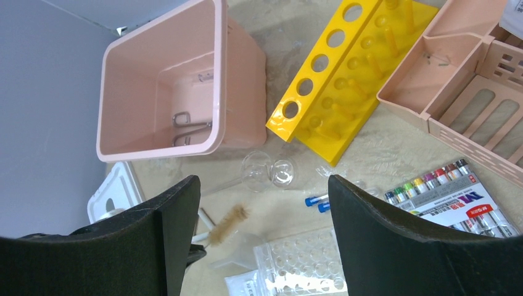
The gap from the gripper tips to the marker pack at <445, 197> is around 25.1 cm.
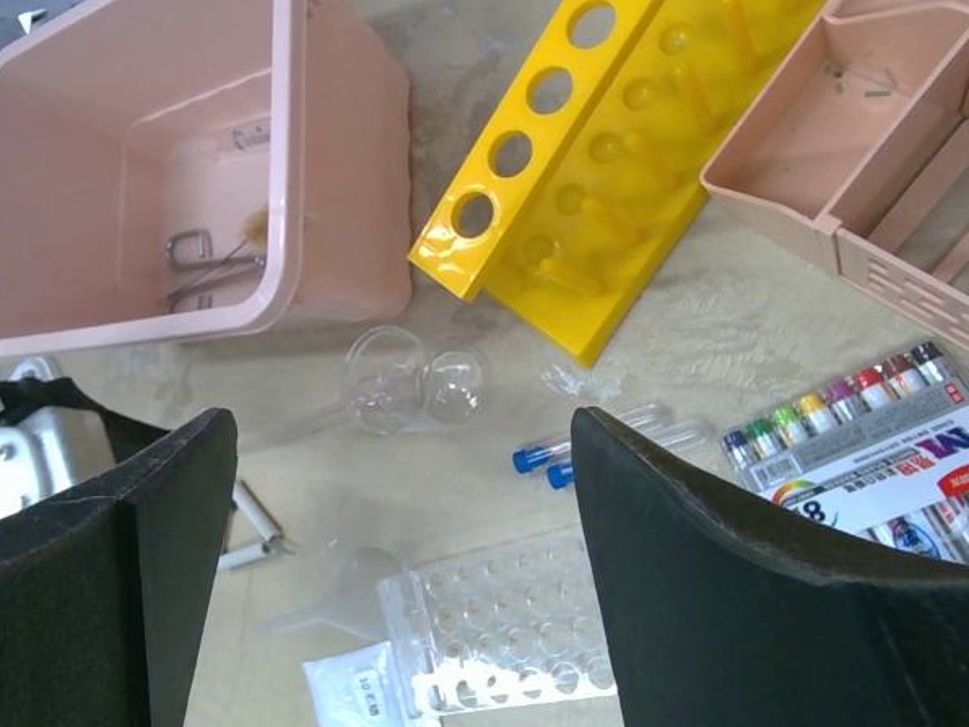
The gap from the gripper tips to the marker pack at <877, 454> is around 24.8 cm.
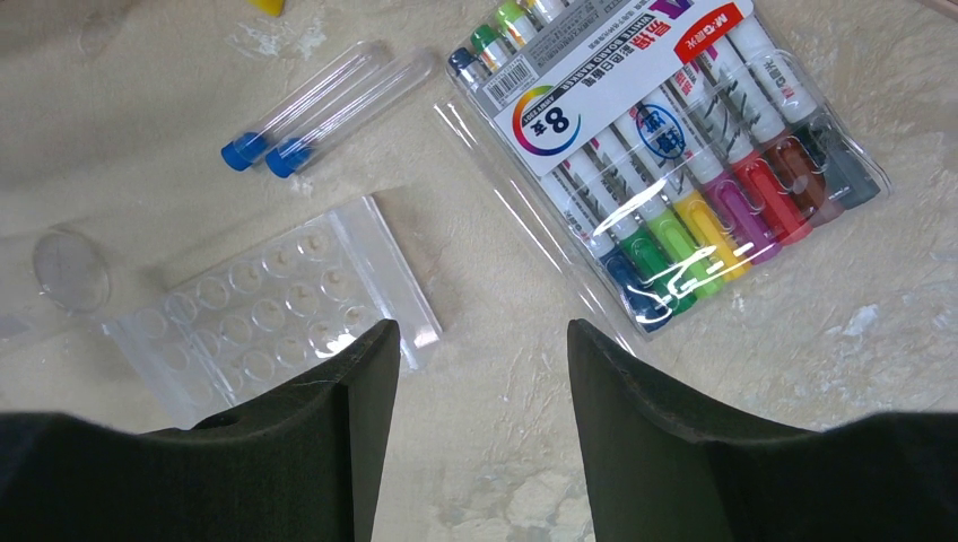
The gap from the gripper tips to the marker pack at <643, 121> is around 10.0 cm.
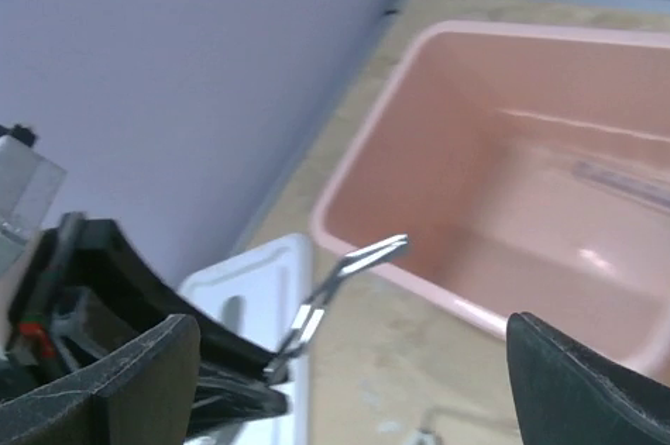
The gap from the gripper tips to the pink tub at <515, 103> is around 43.4 cm.
